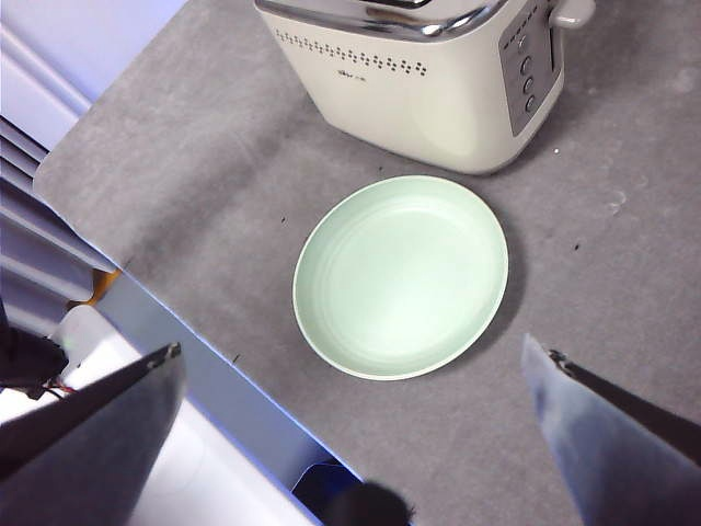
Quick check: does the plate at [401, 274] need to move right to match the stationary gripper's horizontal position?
No.
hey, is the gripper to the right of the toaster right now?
No.
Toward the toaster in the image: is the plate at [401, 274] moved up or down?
Up.
